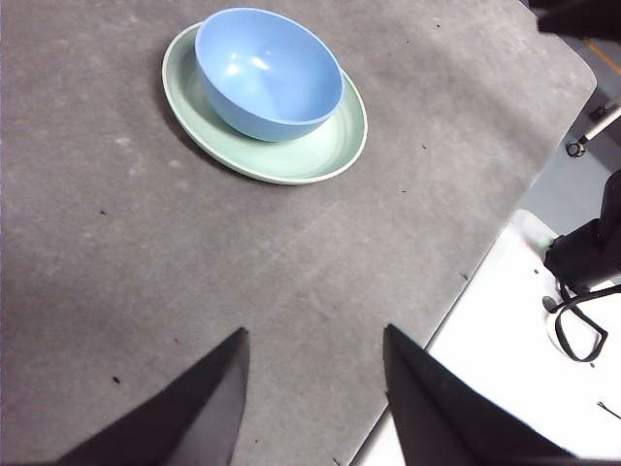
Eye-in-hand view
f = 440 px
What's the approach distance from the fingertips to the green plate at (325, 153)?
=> 33.4 centimeters
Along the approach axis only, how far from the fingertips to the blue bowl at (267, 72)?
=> 37.3 centimeters
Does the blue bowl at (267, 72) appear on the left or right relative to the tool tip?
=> Left
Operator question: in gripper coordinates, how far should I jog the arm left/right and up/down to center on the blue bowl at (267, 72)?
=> 5.2 centimeters to the left, 6.7 centimeters up
